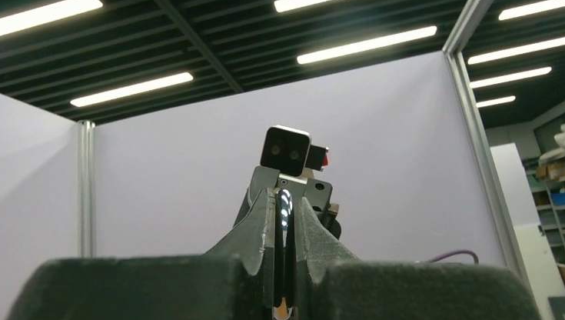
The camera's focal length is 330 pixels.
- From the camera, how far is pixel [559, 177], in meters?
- 4.36 m.
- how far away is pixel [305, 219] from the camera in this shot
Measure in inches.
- 4 in.
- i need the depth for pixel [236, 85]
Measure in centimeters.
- 336 cm.
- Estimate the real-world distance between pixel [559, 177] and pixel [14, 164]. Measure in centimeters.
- 565 cm.
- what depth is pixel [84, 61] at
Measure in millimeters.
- 2735 mm.
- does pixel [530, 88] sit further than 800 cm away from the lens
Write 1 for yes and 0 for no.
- 0
